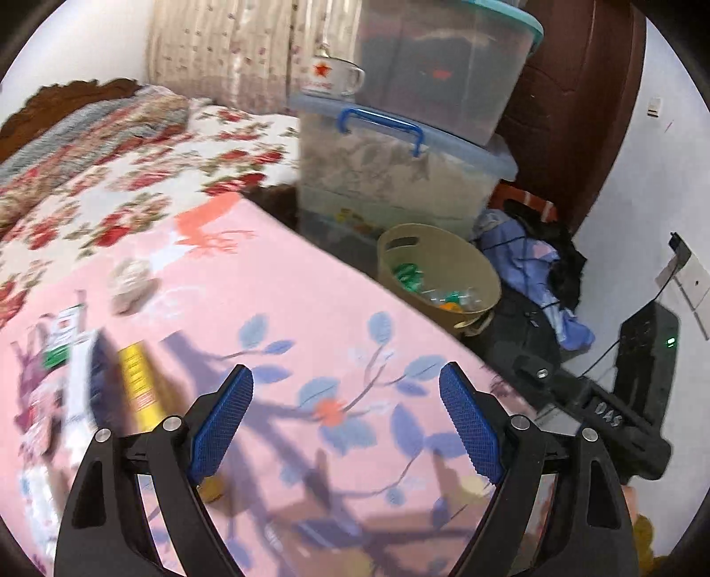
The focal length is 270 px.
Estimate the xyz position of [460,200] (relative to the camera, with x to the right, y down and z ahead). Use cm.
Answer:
(20.3, -17.6, 44.0)

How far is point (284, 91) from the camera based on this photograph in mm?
1025

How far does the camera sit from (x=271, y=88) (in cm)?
102.9

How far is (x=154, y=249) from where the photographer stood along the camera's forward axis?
33.0 centimetres

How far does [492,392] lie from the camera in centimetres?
25.0

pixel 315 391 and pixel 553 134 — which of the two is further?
pixel 553 134

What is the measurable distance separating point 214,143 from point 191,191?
1.590 feet

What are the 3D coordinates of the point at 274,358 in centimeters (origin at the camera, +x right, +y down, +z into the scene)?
(-7.0, 5.7, 24.6)

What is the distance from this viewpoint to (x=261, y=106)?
3.699 feet

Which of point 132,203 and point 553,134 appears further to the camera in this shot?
point 553,134

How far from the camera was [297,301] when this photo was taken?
299mm

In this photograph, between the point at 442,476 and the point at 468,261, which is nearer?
the point at 442,476

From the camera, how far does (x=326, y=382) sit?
23.8cm

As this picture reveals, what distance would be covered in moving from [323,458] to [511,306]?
2.250ft

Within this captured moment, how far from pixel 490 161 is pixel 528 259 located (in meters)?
0.422

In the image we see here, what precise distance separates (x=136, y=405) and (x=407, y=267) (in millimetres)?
471

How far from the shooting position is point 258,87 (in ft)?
3.435

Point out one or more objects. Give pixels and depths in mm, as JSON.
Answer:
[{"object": "pink cloth", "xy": [310, 319], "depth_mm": 285}]
